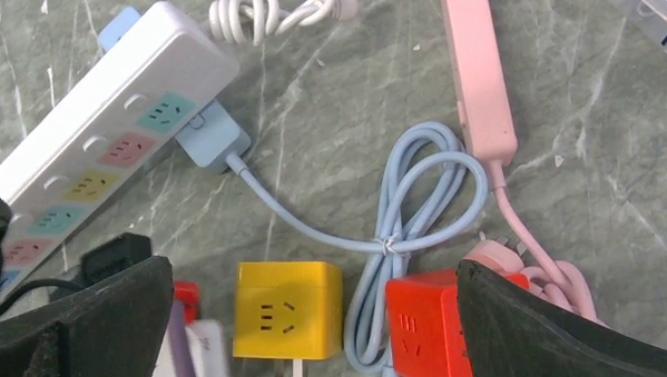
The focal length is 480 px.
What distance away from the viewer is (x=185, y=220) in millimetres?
391

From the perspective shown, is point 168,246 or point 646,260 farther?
point 168,246

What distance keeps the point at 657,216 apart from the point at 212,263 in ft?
1.027

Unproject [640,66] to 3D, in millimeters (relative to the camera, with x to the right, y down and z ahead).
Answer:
(210, -84, 333)

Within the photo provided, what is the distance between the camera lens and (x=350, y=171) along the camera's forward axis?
14.42 inches

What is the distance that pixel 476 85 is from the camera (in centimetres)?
31.4

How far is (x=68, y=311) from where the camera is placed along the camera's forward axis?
95 millimetres

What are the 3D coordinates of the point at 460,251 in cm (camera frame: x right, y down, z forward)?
(8.7, 4.4, 33.3)

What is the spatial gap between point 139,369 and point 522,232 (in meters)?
0.248

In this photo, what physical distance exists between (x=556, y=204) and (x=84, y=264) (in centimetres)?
30.5

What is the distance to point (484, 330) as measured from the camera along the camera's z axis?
118 mm

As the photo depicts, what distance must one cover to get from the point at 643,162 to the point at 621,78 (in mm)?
61

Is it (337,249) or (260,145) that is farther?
(260,145)

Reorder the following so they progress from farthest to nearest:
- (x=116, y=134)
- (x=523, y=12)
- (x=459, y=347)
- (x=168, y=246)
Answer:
1. (x=168, y=246)
2. (x=523, y=12)
3. (x=116, y=134)
4. (x=459, y=347)

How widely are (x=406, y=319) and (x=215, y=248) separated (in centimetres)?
17.3

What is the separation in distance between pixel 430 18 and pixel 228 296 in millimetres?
266

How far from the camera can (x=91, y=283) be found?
0.279 m

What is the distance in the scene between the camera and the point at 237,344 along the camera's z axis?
11.53 inches

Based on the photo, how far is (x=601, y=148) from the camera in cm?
32.6

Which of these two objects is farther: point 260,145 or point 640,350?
point 260,145

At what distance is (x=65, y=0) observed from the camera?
19.05 inches

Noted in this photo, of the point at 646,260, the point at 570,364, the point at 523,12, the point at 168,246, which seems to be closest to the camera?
the point at 570,364

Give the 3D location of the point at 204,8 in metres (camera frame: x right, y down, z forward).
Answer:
(-0.116, -0.161, 0.438)
